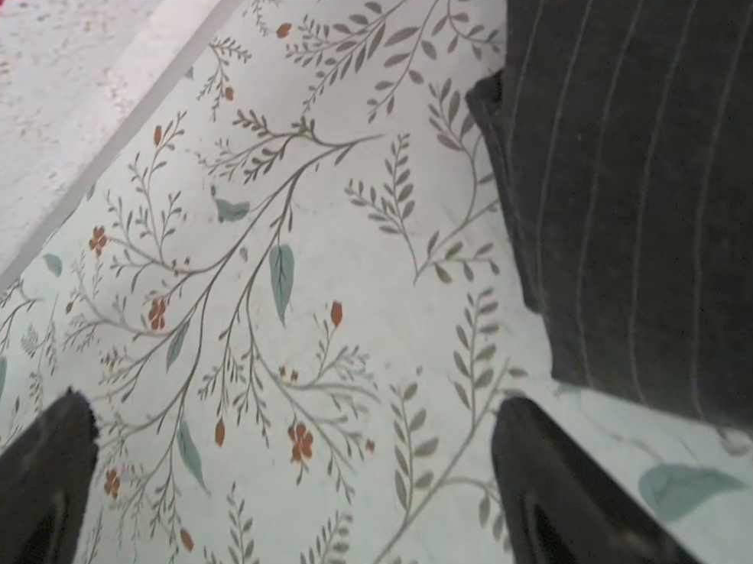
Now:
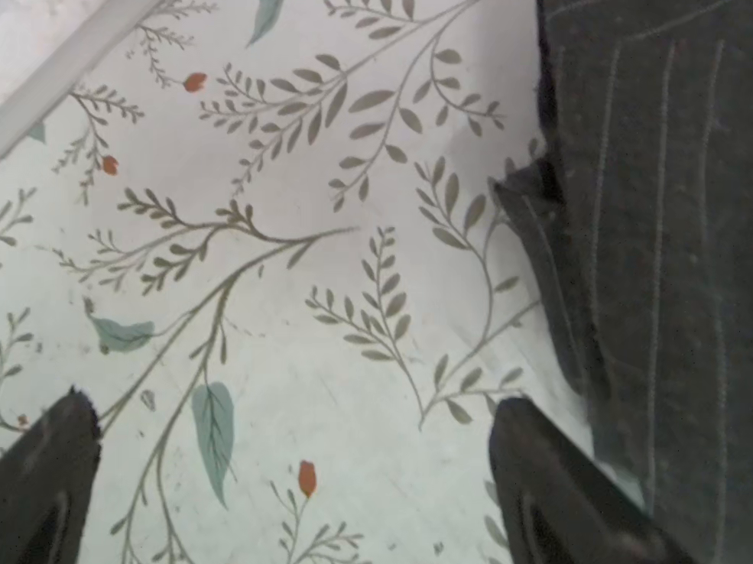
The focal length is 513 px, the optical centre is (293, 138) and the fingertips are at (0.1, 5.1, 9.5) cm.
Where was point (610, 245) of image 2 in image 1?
[520, 129]
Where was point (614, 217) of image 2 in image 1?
[526, 107]
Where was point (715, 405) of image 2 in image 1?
[578, 247]
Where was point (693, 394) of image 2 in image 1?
[561, 238]
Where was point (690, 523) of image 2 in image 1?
[566, 342]
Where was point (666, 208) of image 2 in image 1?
[567, 99]
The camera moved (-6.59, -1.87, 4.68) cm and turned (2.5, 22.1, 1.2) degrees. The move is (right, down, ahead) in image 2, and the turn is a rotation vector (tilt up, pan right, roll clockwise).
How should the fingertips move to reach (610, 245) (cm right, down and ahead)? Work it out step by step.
In image 1: (520, 129)
Lens distortion: small
Without the rotation = (520, 129) rotated by (-2.5, -22.1, -1.2) degrees = (309, 149)
Disparity in x = 309 - 610 = -301 px
Pixels from centre = 309 - 293 = 16 px
Depth = (focal length * move right - pixels from centre * move ahead) / disparity = (513 * (-6.59) - 16 * 4.68) / (-301) = (-3380.67 - 74.88) / (-301) = -3455.55 / (-301) = 11.5 cm
Right of the camera = (x - centre x) * depth / focal length = (610 - 293) * 11.5 / 513 = 7.1 cm
Down from the camera = (y - centre y) * depth / focal length = (245 - 138) * 11.5 / 513 = 2.4 cm
From the fingertips = (right, down, depth) - fingertips = (7.1, 2.4, 11.5) - (0.1, 5.1, 9.5) = (7.0, -2.7, 2.0) cm
Is that point where the fingertips would close? no
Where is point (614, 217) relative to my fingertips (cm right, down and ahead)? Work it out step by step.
In image 1: (526, 107)
Lens distortion: small
Without the rotation = (526, 107) rotated by (-2.5, -22.1, -1.2) degrees = (313, 129)
Disparity in x = 313 - 614 = -301 px
Pixels from centre = 313 - 293 = 20 px
Depth = (focal length * move right - pixels from centre * move ahead) / disparity = (513 * (-6.59) - 20 * 4.68) / (-301) = (-3380.67 - 93.6) / (-301) = -3474.27 / (-301) = 11.5 cm
Right of the camera = (x - centre x) * depth / focal length = (614 - 293) * 11.5 / 513 = 7.2 cm
Down from the camera = (y - centre y) * depth / focal length = (217 - 138) * 11.5 / 513 = 1.8 cm
From the fingertips = (right, down, depth) - fingertips = (7.2, 1.8, 11.5) - (0.1, 5.1, 9.5) = (7.1, -3.3, 2.0) cm
Is that point where the fingertips would close? no
